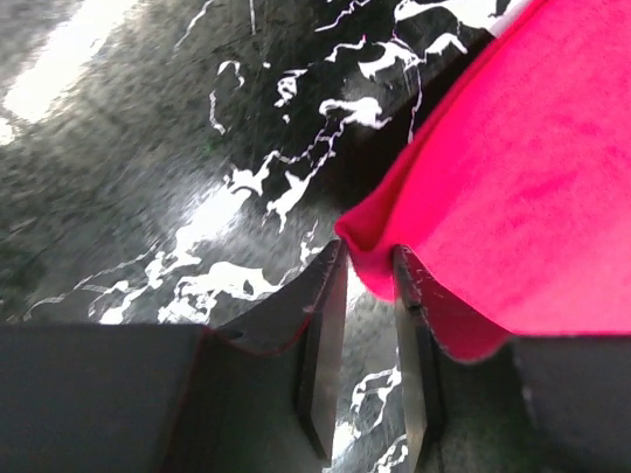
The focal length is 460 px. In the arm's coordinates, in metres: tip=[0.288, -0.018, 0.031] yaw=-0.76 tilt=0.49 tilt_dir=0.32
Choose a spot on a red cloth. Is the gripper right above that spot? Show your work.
Red cloth: at (569, 192)
Spot straight below the gripper: (359, 231)
Offset right in the picture ~ 0.090 m
Offset up in the picture ~ 0.004 m
Picture right, in the arm's axes = (cos(yaw), sin(yaw)) = (cos(-0.76), sin(-0.76)) = (0.725, -0.689)
Picture up, in the arm's axes = (-sin(yaw), cos(yaw)) = (0.689, 0.725)
Move = offset right * picture right + offset up * picture up = 0.090 * (0.725, -0.689) + 0.004 * (0.689, 0.725) = (0.068, -0.059) m
New position = tip + move = (0.288, -0.018) + (0.068, -0.059) = (0.356, -0.077) m
Distance to move = sqrt(0.068**2 + (-0.059)**2) = 0.090 m
Lined up (within 0.02 m)? 0.090 >= 0.02, so no
